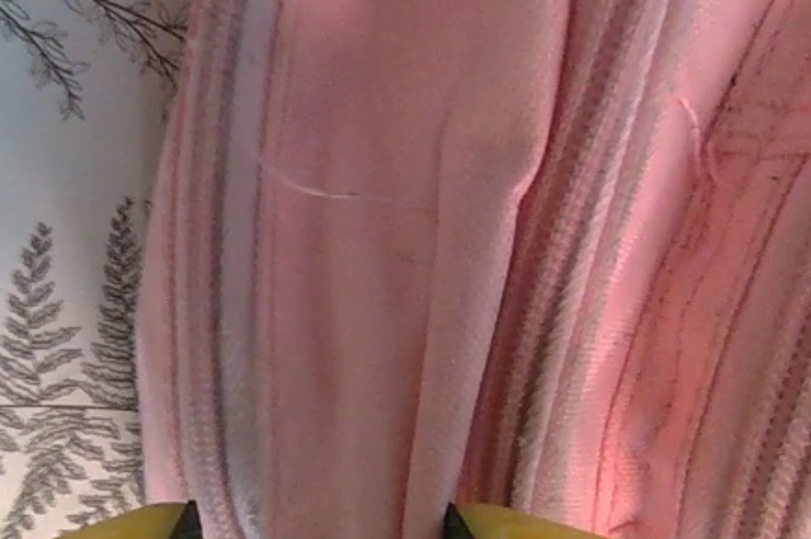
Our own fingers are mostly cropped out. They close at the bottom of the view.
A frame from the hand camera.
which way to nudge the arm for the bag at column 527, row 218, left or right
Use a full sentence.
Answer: The lateral correction needed for the bag is to the right.
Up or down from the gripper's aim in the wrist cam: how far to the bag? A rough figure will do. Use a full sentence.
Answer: The up/down move of the end effector in its own frame that lines it up with the bag is 0.04 metres up.
